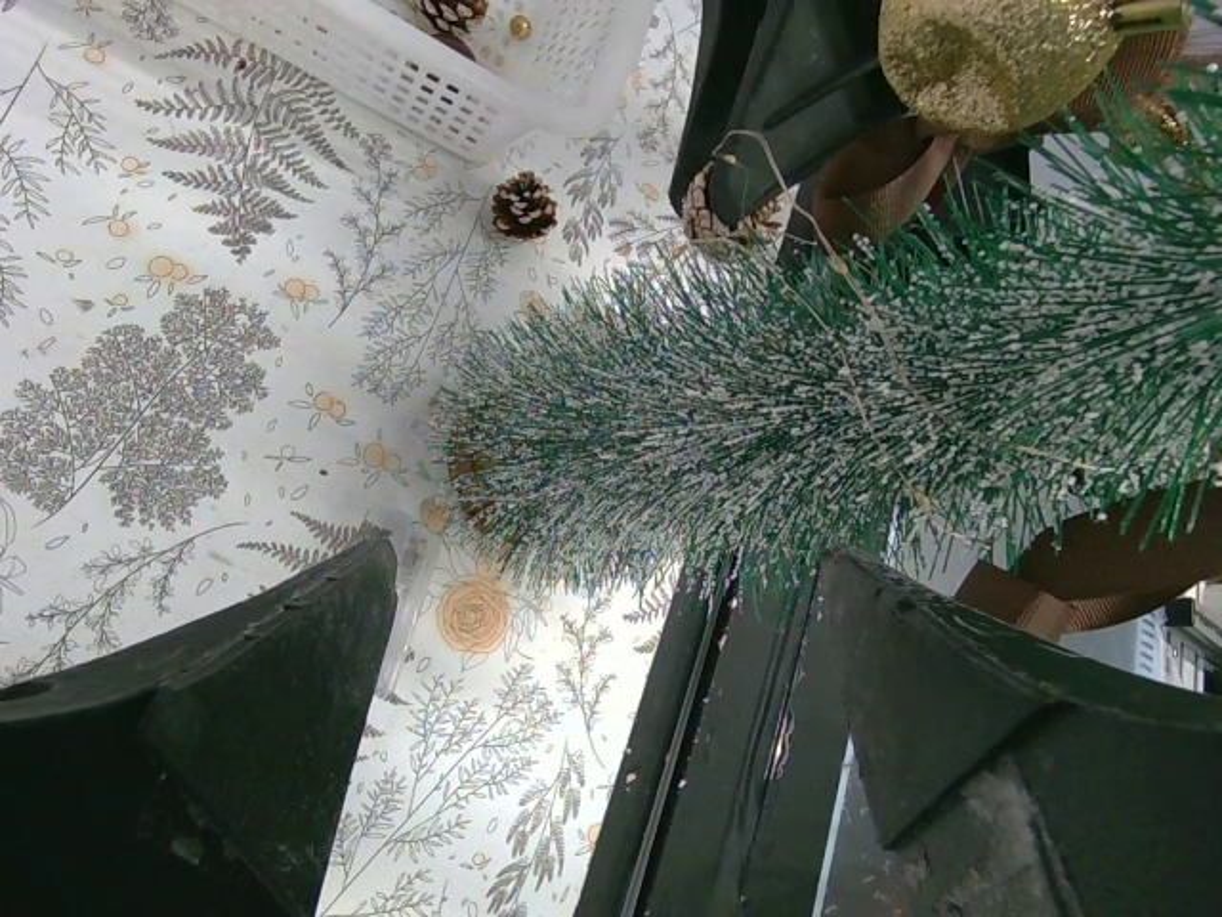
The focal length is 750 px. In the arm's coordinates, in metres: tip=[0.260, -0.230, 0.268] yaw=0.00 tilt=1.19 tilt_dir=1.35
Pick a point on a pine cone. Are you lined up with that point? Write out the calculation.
Pine cone: at (524, 209)
Going straight down, the gripper lands at: (359, 624)
Gap right in the image ≈ 0.061 m
Gap up in the image ≈ 0.233 m
Image right, in the arm's axes = (cos(yaw), sin(yaw)) = (cos(0.00), sin(0.00)) = (1.000, 0.000)
Image up, in the arm's axes = (-sin(yaw), cos(yaw)) = (0.000, 1.000)
Move = gap right × image right + gap up × image up = 0.061 × (1.000, 0.000) + 0.233 × (0.000, 1.000) = (0.061, 0.233) m
Target = tip + move = (0.260, -0.230) + (0.061, 0.233) = (0.321, 0.003) m
Length of the move = √(0.061² + 0.233²) = 0.241 m
Lined up (within 0.02 m)? 0.241 ≥ 0.02, so no
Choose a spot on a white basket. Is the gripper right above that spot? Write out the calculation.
White basket: at (554, 81)
Going straight down, the gripper lands at: (359, 624)
Gap right in the image ≈ 0.066 m
Gap up in the image ≈ 0.303 m
Image right, in the arm's axes = (cos(yaw), sin(yaw)) = (cos(0.00), sin(0.00)) = (1.000, 0.000)
Image up, in the arm's axes = (-sin(yaw), cos(yaw)) = (0.000, 1.000)
Move = gap right × image right + gap up × image up = 0.066 × (1.000, 0.000) + 0.303 × (0.000, 1.000) = (0.066, 0.303) m
Target = tip + move = (0.260, -0.230) + (0.066, 0.303) = (0.326, 0.073) m
Length of the move = √(0.066² + 0.303²) = 0.310 m
Lined up (within 0.02 m)? 0.310 ≥ 0.02, so no
